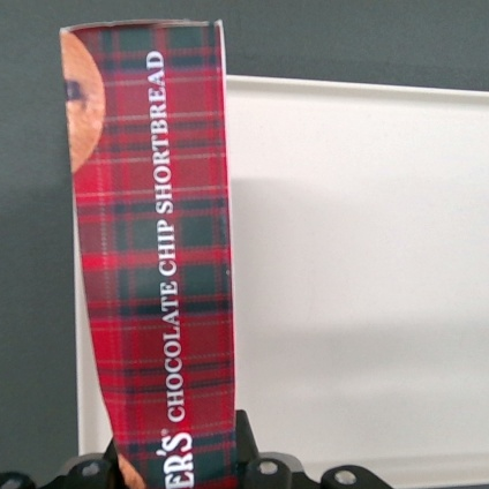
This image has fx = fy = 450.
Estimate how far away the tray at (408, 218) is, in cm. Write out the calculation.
Real span ≈ 28.4 cm
Opposite edges: (404, 88), (404, 487)
Apparent span = 487 - 88 = 399 px
Depth = focal length × real span / apparent span = 450 × 28.4 / 399 = 32.0 cm
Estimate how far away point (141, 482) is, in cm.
12.4
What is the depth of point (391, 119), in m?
0.298
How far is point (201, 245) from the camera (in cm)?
11.5
